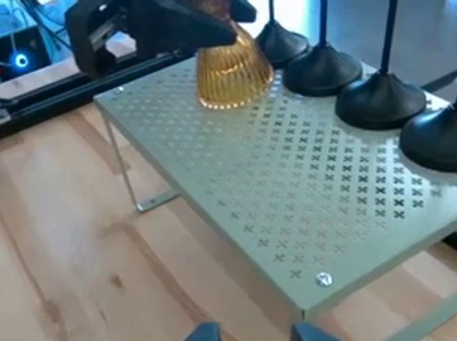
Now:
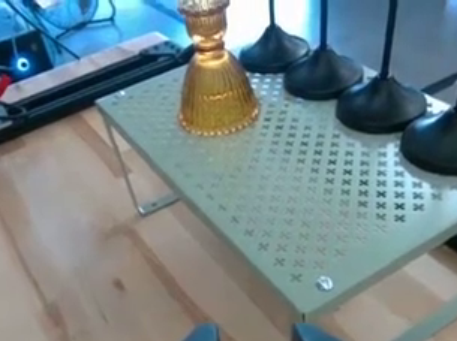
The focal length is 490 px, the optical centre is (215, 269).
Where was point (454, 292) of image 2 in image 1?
[452, 289]
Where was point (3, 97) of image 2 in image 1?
[1, 94]
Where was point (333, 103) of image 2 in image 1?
[332, 100]
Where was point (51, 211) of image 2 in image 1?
[49, 208]
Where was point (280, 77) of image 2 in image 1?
[279, 73]
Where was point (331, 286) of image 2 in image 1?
[331, 282]
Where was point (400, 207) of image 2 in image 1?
[400, 203]
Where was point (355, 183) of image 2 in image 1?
[355, 179]
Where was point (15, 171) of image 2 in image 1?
[13, 167]
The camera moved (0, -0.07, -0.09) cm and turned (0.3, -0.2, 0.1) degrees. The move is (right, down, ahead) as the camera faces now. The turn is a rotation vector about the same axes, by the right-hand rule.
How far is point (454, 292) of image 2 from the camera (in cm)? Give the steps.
Same point in image 1: (452, 289)
Lens distortion: small
Corrected for the turn = (452, 289) rotated by (-0.3, 0.2, -0.1) degrees = (454, 291)
Shift in y = 291 - 292 = -1 px, too small to triangulate
Depth by eye: about 42.1 cm
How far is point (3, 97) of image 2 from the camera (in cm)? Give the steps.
Same point in image 1: (1, 94)
Lens distortion: small
Corrected for the turn = (1, 94) rotated by (-0.3, 0.2, -0.1) degrees = (3, 98)
Shift in y = 98 - 97 = 1 px, too small to triangulate
Depth by eye: about 78.3 cm
